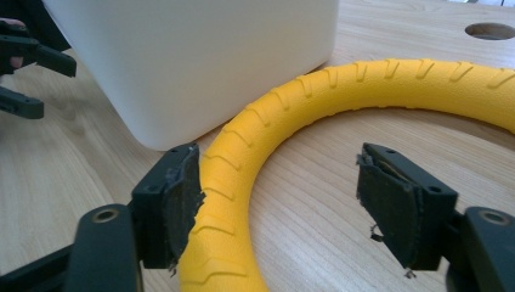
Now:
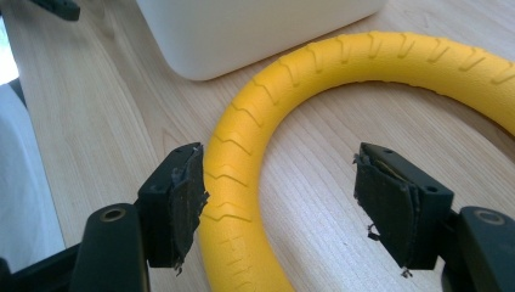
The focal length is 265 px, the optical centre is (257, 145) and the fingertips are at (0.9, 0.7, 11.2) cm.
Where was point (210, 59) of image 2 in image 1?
[178, 122]
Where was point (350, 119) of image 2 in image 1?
[333, 151]
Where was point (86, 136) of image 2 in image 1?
[48, 235]
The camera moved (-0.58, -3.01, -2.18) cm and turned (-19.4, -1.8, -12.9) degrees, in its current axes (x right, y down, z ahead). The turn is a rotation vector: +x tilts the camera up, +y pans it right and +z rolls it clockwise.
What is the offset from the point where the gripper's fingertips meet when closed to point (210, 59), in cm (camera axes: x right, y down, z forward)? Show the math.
Same point in image 1: (178, 122)
Lens distortion: small
With the camera's turn undone = (178, 122) rotated by (19.4, 1.8, 12.9) degrees = (198, 8)
Disparity in y = 8 - 59 = -51 px
Pixels from centre = 8 - 145 = -137 px
Depth = (focal length · move down - pixels from centre · move ahead) / disparity = (265 · (-3.01) - (-137) · (-2.18)) / (-51) = (-797.65 - 298.66) / (-51) = -1096.31 / (-51) = 21.5 cm
Right of the camera = (x - centre x) · depth / focal length = (210 - 257) · 21.5 / 265 = -3.8 cm
Down from the camera = (y - centre y) · depth / focal length = (59 - 145) · 21.5 / 265 = -7.0 cm
From the fingertips = (right, down, depth) - fingertips = (-3.8, -7.0, 21.5) - (0.9, 0.7, 11.2) = (-4.7, -7.7, 10.3) cm
Between the fingers? no
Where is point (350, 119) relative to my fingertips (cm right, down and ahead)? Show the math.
Same point in image 1: (333, 151)
Lens distortion: small
With the camera's turn undone = (333, 151) rotated by (19.4, 1.8, 12.9) degrees = (352, 78)
Disparity in y = 78 - 119 = -41 px
Pixels from centre = 78 - 145 = -67 px
Depth = (focal length · move down - pixels from centre · move ahead) / disparity = (265 · (-3.01) - (-67) · (-2.18)) / (-41) = (-797.65 - 146.06) / (-41) = -943.71 / (-41) = 23.0 cm
Right of the camera = (x - centre x) · depth / focal length = (350 - 257) · 23.0 / 265 = 8.1 cm
Down from the camera = (y - centre y) · depth / focal length = (119 - 145) · 23.0 / 265 = -2.3 cm
From the fingertips = (right, down, depth) - fingertips = (8.1, -2.3, 23.0) - (0.9, 0.7, 11.2) = (7.2, -3.0, 11.8) cm
Between the fingers? no
